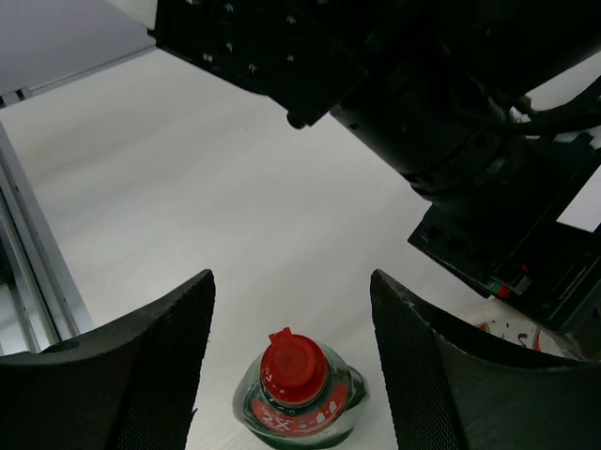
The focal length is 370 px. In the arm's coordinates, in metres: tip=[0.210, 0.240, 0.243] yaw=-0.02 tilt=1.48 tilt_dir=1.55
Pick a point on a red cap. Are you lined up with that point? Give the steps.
Red cap: pixel (293, 363)
Where the gripper would land if it went straight down: (290, 392)
Gap right in the picture ≈ 0.001 m
Gap up in the picture ≈ -0.024 m (as if seen from straight overhead; perspective puts the point's pixel above the landing spot)
Picture right, in the arm's axes = (cos(yaw), sin(yaw)) = (cos(-0.02), sin(-0.02)) = (1.000, -0.020)
Picture up, in the arm's axes = (-sin(yaw), cos(yaw)) = (0.020, 1.000)
Move = gap right × picture right + gap up × picture up = 0.001 × (1.000, -0.020) + (-0.024) × (0.020, 1.000) = (0.001, -0.024) m
New position = tip + move = (0.210, 0.240) + (0.001, -0.024) = (0.211, 0.216) m
Distance to move = √(0.001² + (-0.024)²) = 0.024 m
Lined up (within 0.02 m)? 0.024 ≥ 0.02, so no
